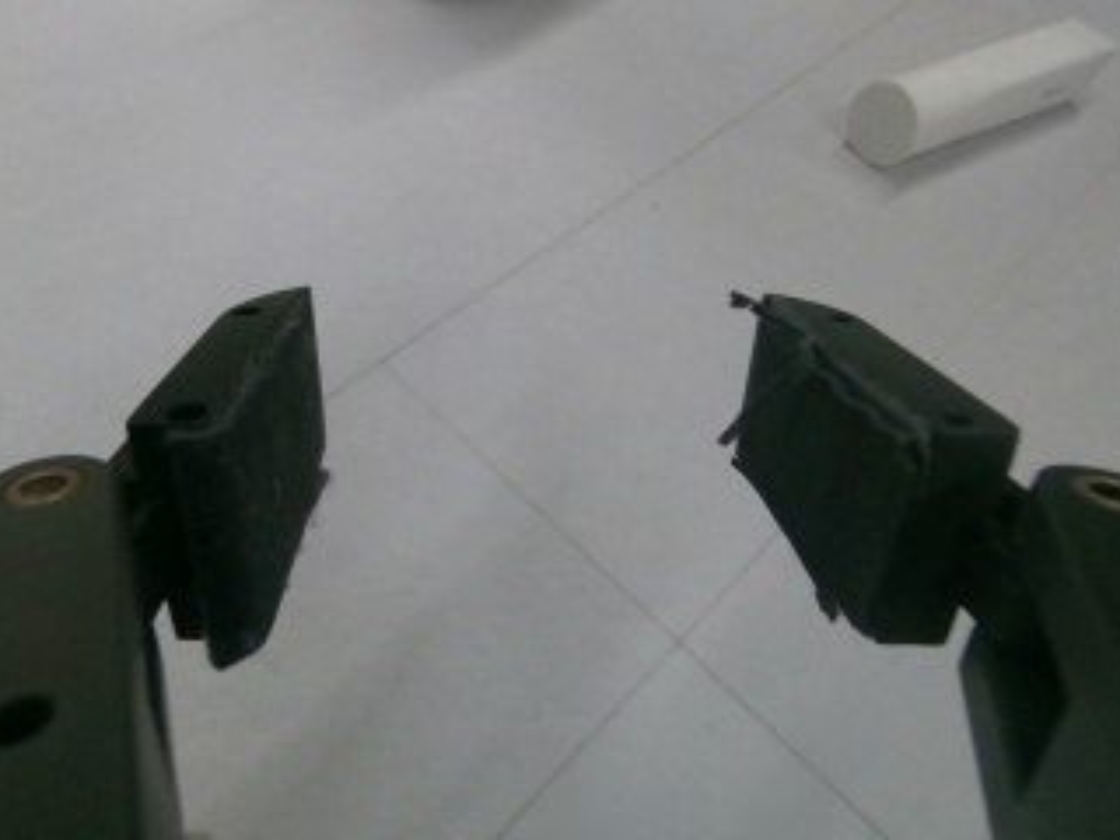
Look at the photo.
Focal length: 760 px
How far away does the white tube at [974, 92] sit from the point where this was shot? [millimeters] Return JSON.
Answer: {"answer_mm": 221}
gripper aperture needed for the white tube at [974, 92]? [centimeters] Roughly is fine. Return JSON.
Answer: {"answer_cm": 2}
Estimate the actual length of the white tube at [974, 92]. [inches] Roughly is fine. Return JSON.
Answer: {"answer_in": 4}
